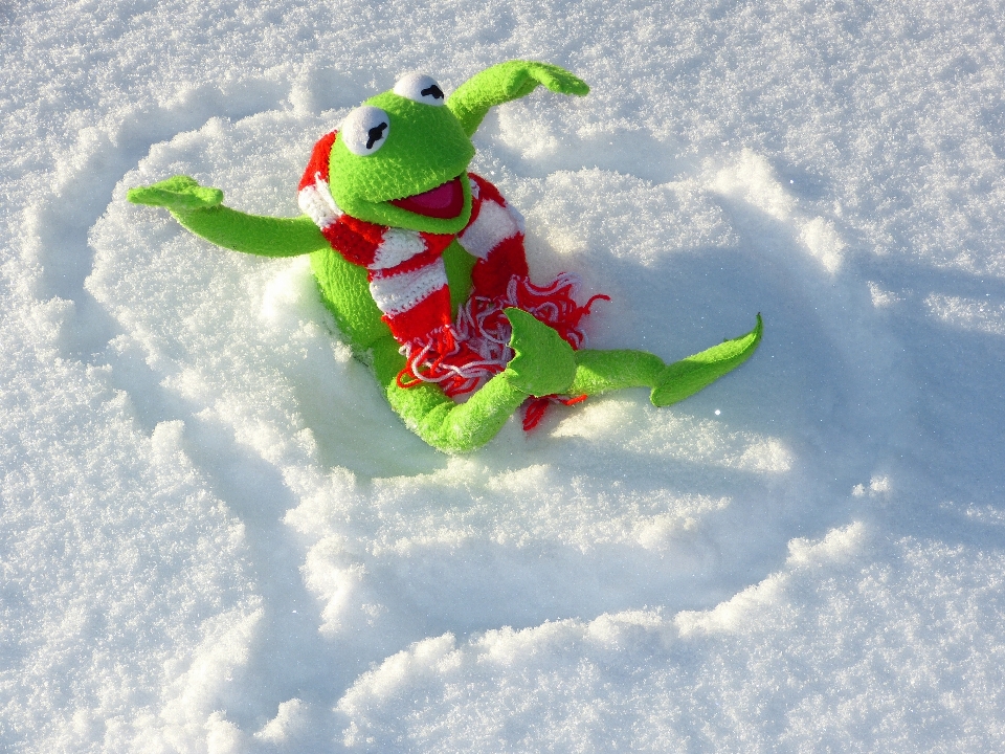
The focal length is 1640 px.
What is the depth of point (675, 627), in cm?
107.3
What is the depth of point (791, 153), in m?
1.269
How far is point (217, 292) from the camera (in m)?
1.190
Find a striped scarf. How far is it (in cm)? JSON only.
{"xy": [429, 292], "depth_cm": 112.1}
